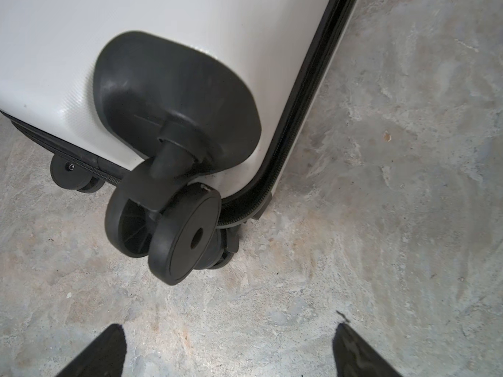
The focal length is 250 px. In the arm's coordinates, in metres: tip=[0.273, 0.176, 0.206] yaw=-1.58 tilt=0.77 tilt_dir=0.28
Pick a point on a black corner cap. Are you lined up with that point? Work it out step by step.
Black corner cap: pixel (168, 93)
Spot straight below the gripper: (267, 293)
Offset right in the picture ≈ -0.015 m
Offset up in the picture ≈ 0.089 m
Picture right, in the arm's axes = (cos(yaw), sin(yaw)) = (cos(-1.58), sin(-1.58)) = (-0.009, -1.000)
Picture up, in the arm's axes = (-sin(yaw), cos(yaw)) = (1.000, -0.009)
Move = offset right · picture right + offset up · picture up = -0.015 · (-0.009, -1.000) + 0.089 · (1.000, -0.009) = (0.089, 0.014) m
New position = tip + move = (0.273, 0.176) + (0.089, 0.014) = (0.362, 0.190) m
Length of the move = √(0.089² + 0.014²) = 0.090 m
Lined up (within 0.02 m)? 0.090 ≥ 0.02, so no
